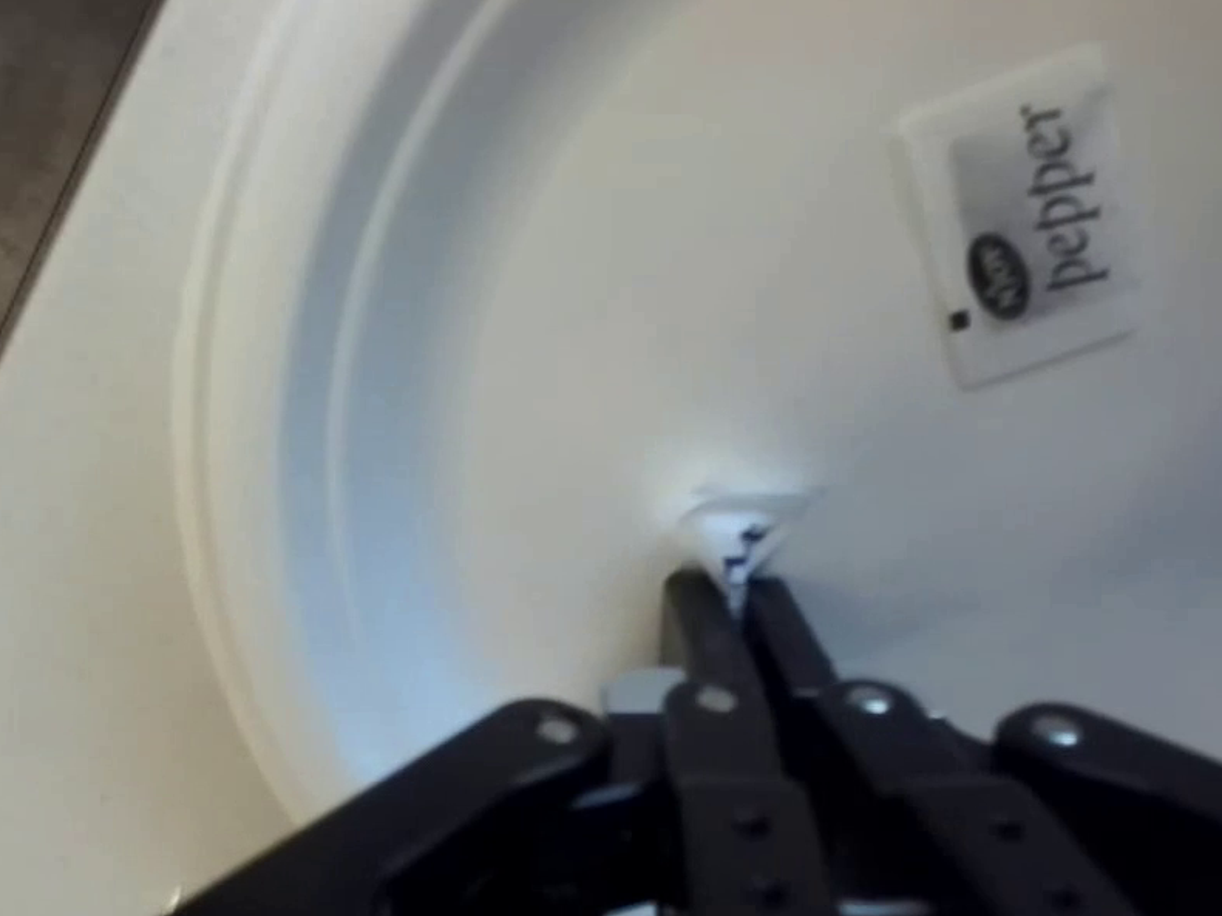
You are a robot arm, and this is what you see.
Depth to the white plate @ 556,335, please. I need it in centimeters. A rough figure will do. Depth: 16 centimeters.
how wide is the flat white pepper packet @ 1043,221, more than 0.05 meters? no
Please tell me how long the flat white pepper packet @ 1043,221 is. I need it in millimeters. Around 39 millimeters long.
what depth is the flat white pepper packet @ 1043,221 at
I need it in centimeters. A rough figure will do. I'd estimate 15 centimeters.
